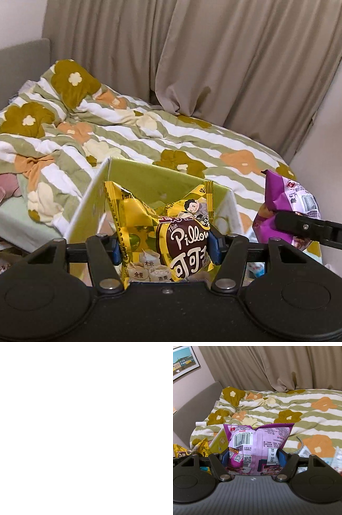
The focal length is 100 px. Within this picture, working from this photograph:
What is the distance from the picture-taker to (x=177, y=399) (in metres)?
0.90

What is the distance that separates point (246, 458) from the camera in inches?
4.36

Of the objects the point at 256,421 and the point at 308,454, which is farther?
the point at 256,421

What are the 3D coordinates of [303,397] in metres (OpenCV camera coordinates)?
(0.489, -0.338, 0.902)

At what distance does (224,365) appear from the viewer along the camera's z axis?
120.1cm

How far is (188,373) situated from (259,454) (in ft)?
5.19

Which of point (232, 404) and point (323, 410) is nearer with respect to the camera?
point (323, 410)

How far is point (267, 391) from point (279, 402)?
16.63 inches

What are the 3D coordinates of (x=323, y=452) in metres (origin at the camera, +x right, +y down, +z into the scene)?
(0.409, 0.137, 0.486)

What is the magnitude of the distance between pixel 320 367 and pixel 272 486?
137.2cm

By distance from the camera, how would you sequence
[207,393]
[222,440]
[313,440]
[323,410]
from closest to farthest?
[222,440]
[313,440]
[323,410]
[207,393]

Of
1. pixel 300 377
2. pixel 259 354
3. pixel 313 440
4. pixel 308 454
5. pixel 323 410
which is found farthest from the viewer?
pixel 300 377

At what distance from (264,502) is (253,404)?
43.08 inches

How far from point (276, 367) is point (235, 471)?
1.26 m

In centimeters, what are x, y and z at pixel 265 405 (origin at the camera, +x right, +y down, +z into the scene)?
(9.2, -27.2, 102.2)

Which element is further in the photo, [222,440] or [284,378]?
[284,378]

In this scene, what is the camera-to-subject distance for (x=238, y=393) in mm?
1130

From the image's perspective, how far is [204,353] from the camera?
1.05 metres

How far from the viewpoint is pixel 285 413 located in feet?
2.79

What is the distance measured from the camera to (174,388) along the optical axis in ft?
2.70

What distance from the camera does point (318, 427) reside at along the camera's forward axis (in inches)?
24.82

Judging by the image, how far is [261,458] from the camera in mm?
112

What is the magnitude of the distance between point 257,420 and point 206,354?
1456 mm
